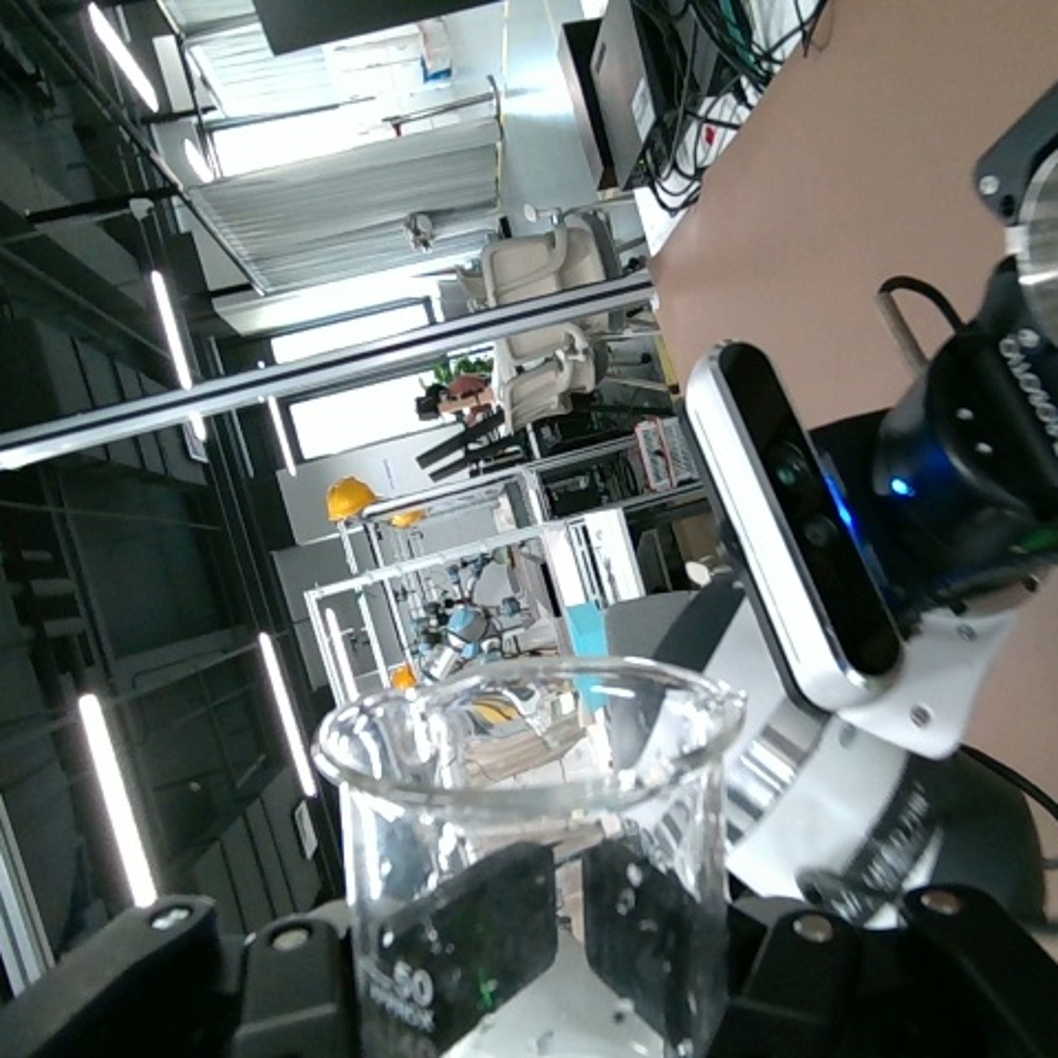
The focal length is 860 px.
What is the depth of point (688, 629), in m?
0.251
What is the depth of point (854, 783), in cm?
22.7
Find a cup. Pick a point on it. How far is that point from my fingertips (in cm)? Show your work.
Where the fingertips would meet: at (574, 843), depth ≈ 16.4 cm
Cup: at (534, 832), depth ≈ 9.2 cm
Ahead = object depth - fingertip depth = 9.2 - 16.4 = -7.2 cm
Right of the fingertips ≈ 0.0 cm
Down from the fingertips ≈ -2.7 cm
Straight-line distance = √(ahead² + right² + down²) = √((-7.2)² + 0.0² + (-2.7)²) = 7.7 cm
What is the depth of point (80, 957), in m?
0.094
